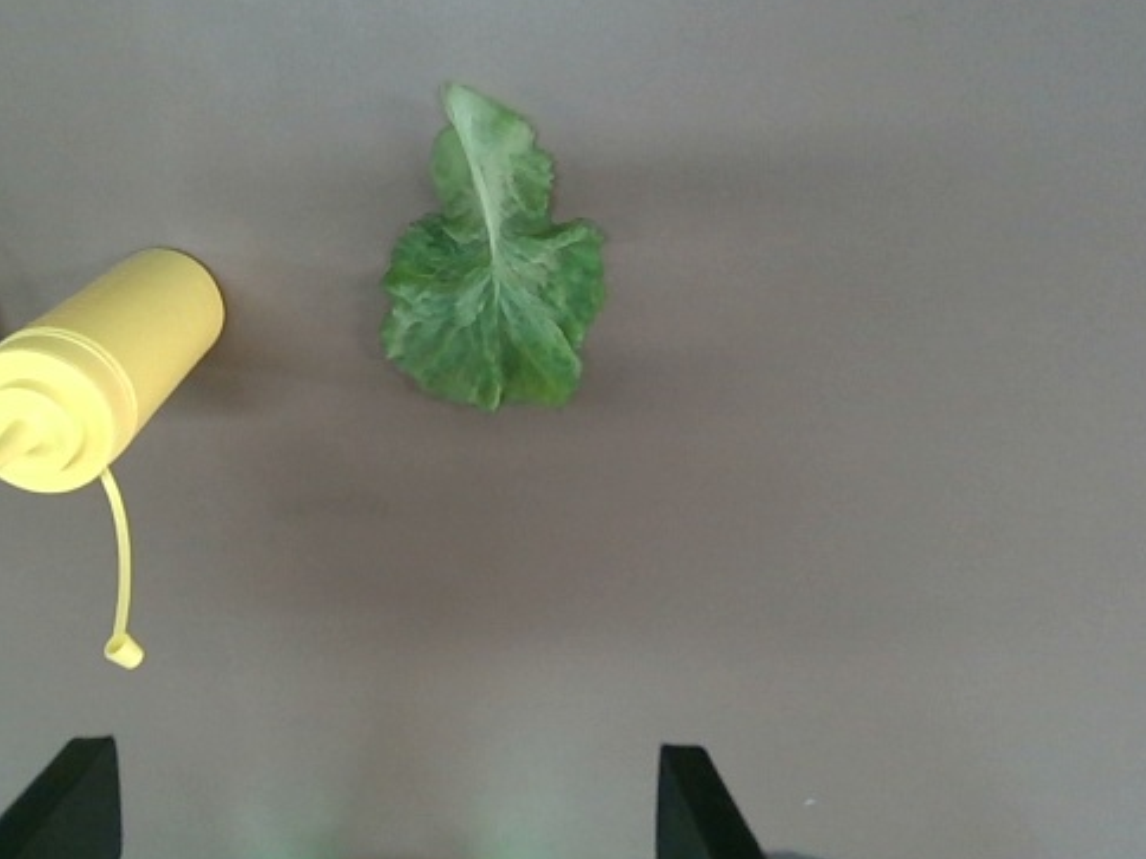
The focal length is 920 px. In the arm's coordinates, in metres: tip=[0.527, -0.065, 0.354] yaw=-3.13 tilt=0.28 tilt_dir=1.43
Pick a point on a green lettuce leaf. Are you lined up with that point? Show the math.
Green lettuce leaf: pixel (496, 289)
Where the gripper would land: (457, 296)
Offset right in the image ≈ 0.020 m
Offset up in the image ≈ 0.004 m
Image right, in the arm's axes = (cos(yaw), sin(yaw)) = (cos(-3.13), sin(-3.13)) = (-1.000, -0.012)
Image up, in the arm's axes = (-sin(yaw), cos(yaw)) = (0.012, -1.000)
Move = offset right × image right + offset up × image up = 0.020 × (-1.000, -0.012) + 0.004 × (0.012, -1.000) = (-0.020, -0.004) m
Goal = tip + move = (0.527, -0.065) + (-0.020, -0.004) = (0.507, -0.069) m
Distance to move = √((-0.020)² + (-0.004)²) = 0.02040 m
Lined up (within 0.02 m)? 0.02040 ≥ 0.02, so no
